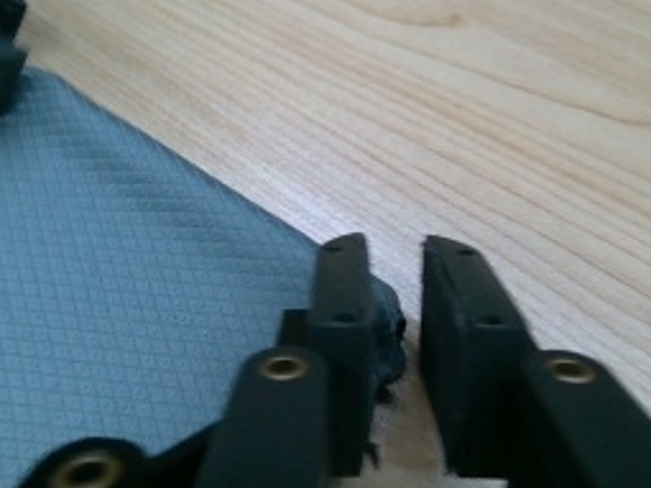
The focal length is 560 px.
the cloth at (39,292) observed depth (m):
0.117
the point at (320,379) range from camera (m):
0.065
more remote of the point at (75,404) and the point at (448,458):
point at (75,404)
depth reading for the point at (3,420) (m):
0.104
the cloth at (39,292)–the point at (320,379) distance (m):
0.079
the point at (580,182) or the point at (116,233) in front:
point at (116,233)
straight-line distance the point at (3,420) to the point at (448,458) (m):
0.082
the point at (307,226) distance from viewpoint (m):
0.127
